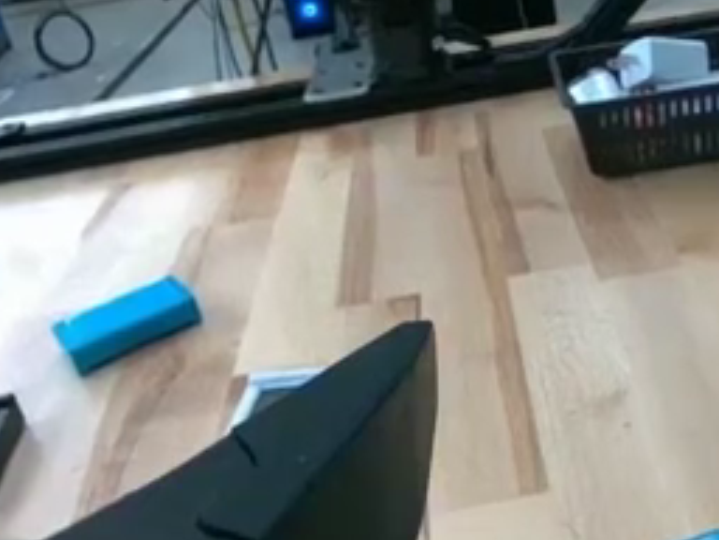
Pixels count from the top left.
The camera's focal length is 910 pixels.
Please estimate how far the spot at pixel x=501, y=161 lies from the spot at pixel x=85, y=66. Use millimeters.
It comes to 3584 mm.
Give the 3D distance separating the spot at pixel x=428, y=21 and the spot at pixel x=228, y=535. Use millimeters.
They're about 672 mm apart.
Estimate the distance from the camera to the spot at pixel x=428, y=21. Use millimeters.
About 698 mm from the camera.
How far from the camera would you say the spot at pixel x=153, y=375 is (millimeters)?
Maybe 458 mm.
